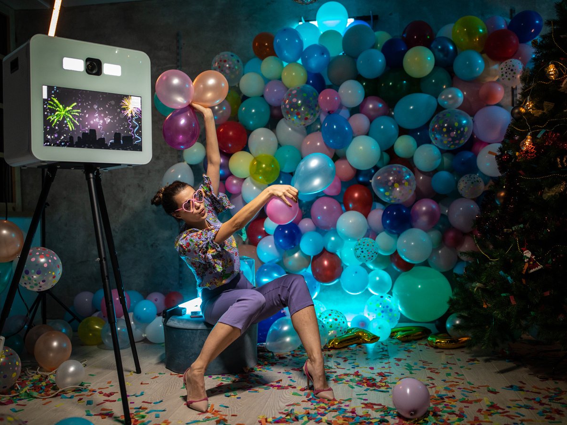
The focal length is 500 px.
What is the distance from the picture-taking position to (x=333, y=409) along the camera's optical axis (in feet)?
6.99

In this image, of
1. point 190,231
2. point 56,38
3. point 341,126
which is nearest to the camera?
point 56,38

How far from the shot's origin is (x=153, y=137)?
155 inches

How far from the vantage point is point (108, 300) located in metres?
2.00

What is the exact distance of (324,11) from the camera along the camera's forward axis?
3.52 metres

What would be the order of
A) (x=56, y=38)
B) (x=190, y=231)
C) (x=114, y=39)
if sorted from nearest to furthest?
(x=56, y=38), (x=190, y=231), (x=114, y=39)

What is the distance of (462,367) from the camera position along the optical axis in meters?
2.72

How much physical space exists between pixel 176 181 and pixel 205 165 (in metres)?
1.32

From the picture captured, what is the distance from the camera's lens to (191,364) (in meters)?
2.64

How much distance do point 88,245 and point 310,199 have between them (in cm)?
188

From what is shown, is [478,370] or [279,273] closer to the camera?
[478,370]

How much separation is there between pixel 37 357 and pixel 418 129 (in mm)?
2749

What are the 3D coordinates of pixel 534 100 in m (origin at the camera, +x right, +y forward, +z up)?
(1.30, 2.61, 0.58)

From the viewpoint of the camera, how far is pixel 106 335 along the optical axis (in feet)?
10.0

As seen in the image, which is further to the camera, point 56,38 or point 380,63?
point 380,63

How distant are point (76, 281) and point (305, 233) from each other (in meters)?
1.99

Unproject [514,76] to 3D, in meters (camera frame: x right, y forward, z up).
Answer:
(1.46, 3.18, 0.86)

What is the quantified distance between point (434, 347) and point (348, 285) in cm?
67

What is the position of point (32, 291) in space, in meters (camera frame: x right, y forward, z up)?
(-2.00, 3.91, -0.63)

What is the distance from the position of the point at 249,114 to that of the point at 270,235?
2.88ft

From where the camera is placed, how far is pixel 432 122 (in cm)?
322

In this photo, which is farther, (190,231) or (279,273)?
(279,273)

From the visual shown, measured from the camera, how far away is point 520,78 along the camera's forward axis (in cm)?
284
